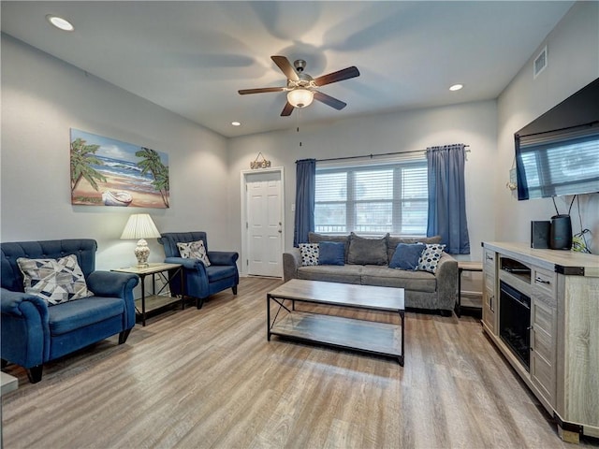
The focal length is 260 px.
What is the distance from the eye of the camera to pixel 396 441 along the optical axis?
4.53 ft

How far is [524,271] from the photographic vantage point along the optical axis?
6.66ft

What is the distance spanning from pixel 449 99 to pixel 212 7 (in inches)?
127

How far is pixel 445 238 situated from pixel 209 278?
335cm

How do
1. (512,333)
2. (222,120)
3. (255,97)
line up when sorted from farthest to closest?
(222,120) > (255,97) > (512,333)

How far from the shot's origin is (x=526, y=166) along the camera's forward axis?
95.4 inches

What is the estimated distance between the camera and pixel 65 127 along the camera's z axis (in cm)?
275

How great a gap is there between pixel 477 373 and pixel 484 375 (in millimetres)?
40

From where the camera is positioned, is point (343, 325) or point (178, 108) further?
point (178, 108)

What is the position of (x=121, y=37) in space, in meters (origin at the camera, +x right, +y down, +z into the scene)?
(-1.62, -1.69, 2.39)

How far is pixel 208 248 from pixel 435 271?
3.64 m

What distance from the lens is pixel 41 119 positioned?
2555mm

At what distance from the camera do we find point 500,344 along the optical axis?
2.20m

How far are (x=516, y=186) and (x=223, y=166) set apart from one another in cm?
457

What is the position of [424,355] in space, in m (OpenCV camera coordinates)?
(1.06, 1.11, 2.22)

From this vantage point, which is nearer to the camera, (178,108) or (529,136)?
(529,136)

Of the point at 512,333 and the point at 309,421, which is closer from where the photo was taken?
the point at 309,421

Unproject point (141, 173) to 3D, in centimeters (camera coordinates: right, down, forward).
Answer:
(-211, -68, 353)

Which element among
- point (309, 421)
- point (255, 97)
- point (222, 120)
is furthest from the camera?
point (222, 120)

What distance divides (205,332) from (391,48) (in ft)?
11.1

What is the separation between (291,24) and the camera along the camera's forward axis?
7.33ft

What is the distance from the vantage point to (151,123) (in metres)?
3.70

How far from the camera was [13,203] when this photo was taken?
2.37m
